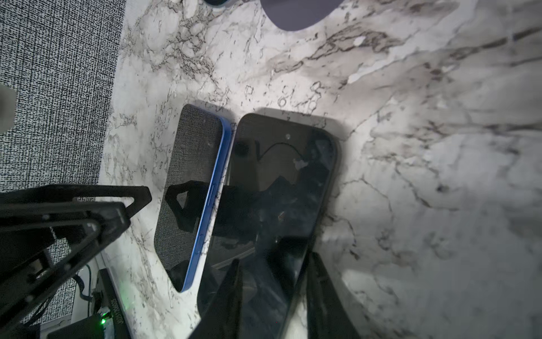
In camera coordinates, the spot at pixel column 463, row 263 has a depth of 65 mm.
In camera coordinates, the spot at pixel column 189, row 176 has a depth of 161 mm.
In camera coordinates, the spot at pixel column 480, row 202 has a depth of 63 mm.
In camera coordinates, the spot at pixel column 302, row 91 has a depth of 110 mm.
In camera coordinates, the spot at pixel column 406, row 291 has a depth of 73 mm.
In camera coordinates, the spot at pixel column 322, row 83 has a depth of 103 mm.
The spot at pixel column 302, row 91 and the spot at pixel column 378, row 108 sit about 41 mm from each other.
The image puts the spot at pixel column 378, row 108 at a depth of 85 mm.
